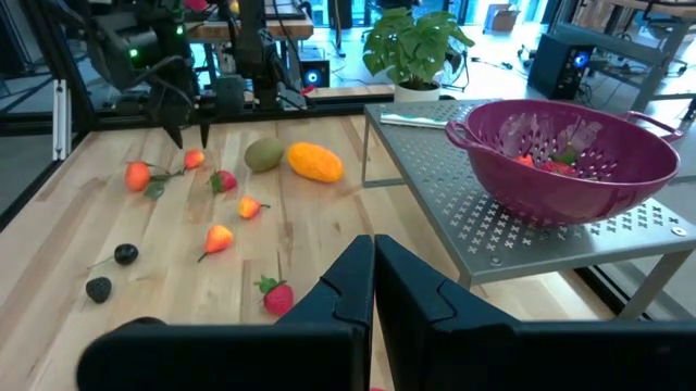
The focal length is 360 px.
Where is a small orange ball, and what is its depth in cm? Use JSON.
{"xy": [136, 177], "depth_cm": 53.7}
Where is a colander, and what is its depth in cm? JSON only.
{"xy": [626, 162], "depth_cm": 29.7}
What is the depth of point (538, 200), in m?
0.25
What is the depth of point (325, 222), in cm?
50.3
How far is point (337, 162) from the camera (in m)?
0.56
